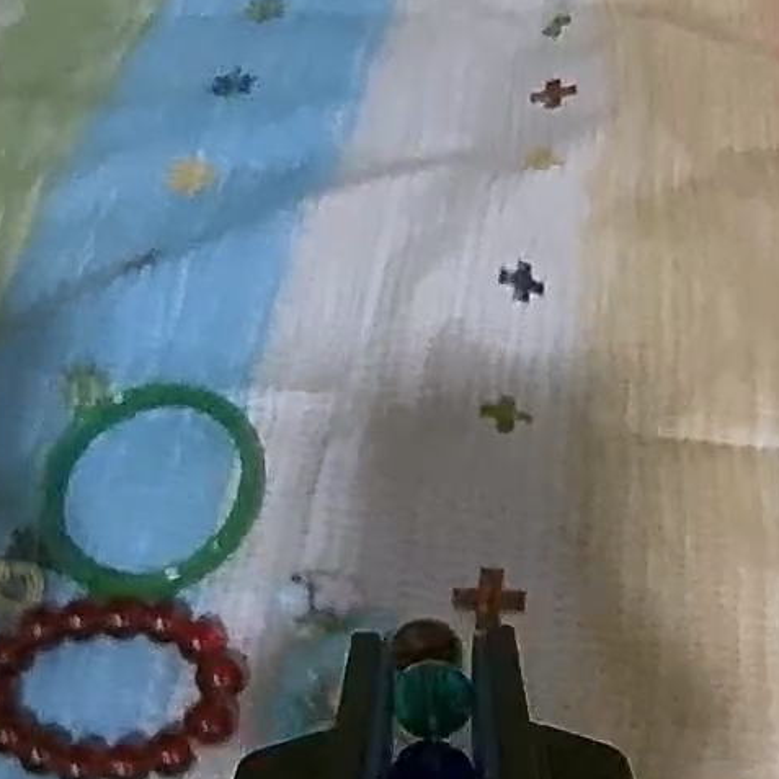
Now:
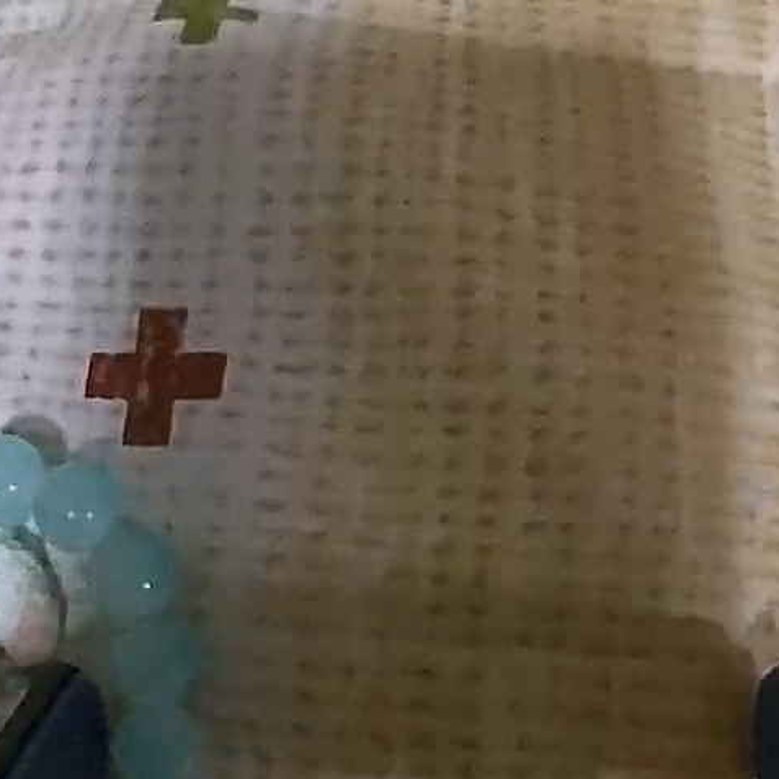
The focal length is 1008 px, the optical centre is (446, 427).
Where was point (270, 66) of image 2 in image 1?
[542, 447]
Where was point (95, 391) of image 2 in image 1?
[458, 605]
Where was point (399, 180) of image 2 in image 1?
[606, 509]
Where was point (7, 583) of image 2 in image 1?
hidden
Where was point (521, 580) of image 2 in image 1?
[666, 697]
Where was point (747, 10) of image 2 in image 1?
out of view
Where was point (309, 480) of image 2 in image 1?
[568, 650]
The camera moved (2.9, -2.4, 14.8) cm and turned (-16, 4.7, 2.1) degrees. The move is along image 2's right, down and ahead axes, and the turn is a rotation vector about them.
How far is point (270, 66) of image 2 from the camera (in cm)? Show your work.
In image 1: (542, 447)
Lens distortion: too large to triangulate
Depth ~ 14.8 cm
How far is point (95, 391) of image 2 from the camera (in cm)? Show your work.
In image 1: (458, 605)
Lens distortion: too large to triangulate
Depth ~ 13.2 cm
